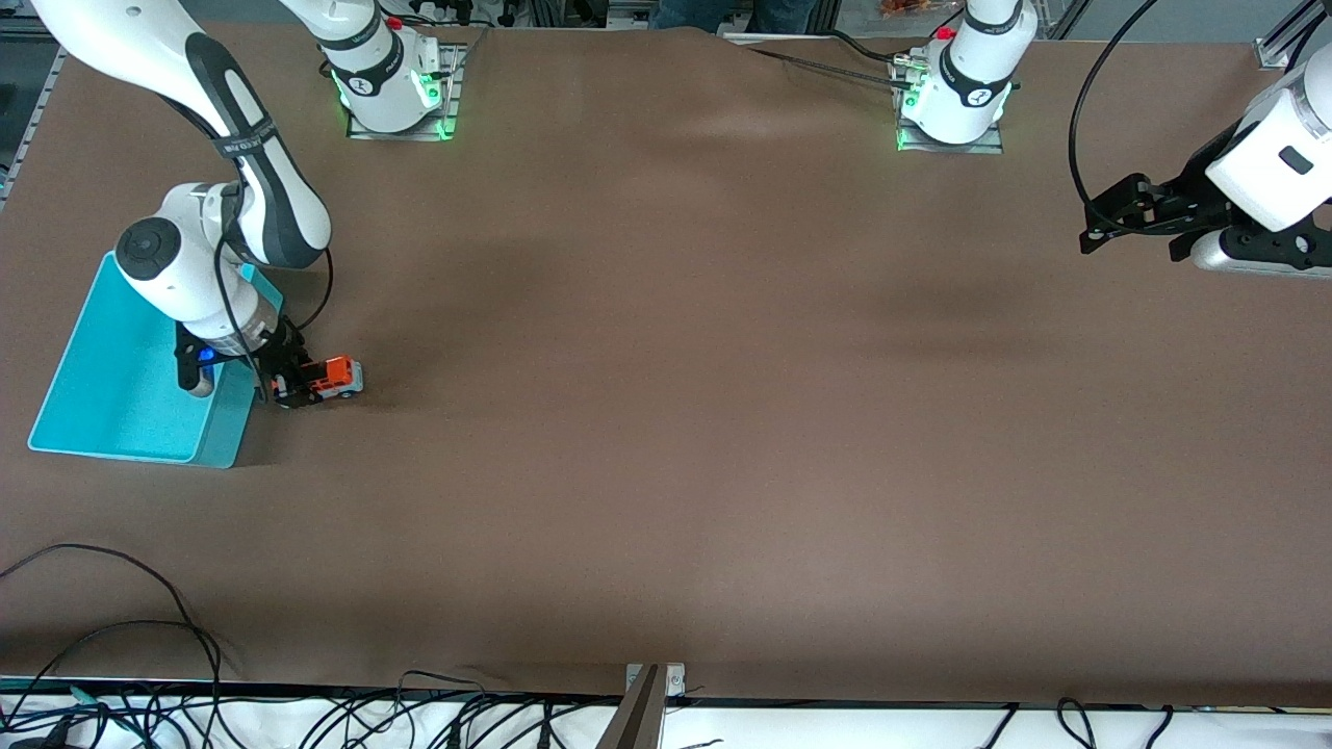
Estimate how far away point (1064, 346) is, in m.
1.124
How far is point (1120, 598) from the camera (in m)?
0.998
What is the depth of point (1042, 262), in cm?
116.8
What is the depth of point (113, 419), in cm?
107.7
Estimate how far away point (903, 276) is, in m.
1.160
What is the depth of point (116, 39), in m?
0.638
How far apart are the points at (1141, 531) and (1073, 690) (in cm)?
26.4
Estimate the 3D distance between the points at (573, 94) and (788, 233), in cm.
48.5
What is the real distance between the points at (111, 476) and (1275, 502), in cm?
180.1
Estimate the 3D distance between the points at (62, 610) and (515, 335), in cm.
77.1
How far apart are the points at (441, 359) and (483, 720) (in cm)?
54.7
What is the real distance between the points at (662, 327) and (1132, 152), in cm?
92.6
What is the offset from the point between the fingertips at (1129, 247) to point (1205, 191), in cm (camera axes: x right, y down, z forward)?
-2.9, -1.9, -13.0
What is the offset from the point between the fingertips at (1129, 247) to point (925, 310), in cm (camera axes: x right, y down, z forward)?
-1.7, 1.7, 47.6
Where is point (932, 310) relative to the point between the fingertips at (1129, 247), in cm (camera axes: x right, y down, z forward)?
-0.5, 1.7, 47.7
